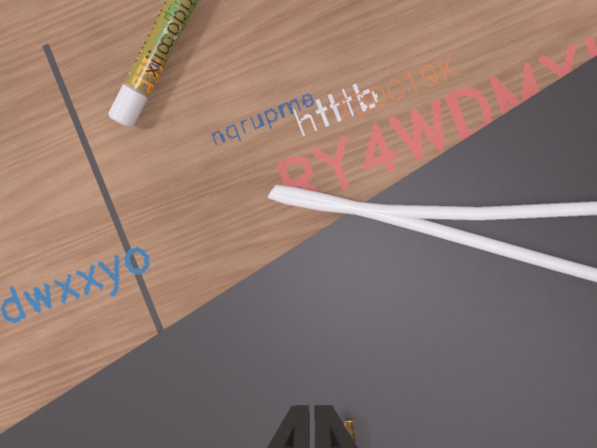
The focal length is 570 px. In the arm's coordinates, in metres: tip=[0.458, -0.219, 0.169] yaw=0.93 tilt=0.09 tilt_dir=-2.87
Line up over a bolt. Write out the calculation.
Bolt: at (350, 427)
Where the gripper would land: (331, 311)
Gap right in the picture ~ 0.007 m
Gap up in the picture ~ -0.045 m
Picture right, in the arm's axes = (cos(yaw), sin(yaw)) = (cos(0.93), sin(0.93)) = (0.598, 0.802)
Picture up, in the arm's axes = (-sin(yaw), cos(yaw)) = (-0.802, 0.598)
Move = gap right * picture right + gap up * picture up = 0.007 * (0.598, 0.802) + (-0.045) * (-0.802, 0.598) = (0.040, -0.021) m
New position = tip + move = (0.458, -0.219) + (0.040, -0.021) = (0.498, -0.240) m
Length of the move = sqrt(0.040**2 + (-0.021)**2) = 0.045 m
Lined up already (within 0.02 m)? 0.045 >= 0.02, so no
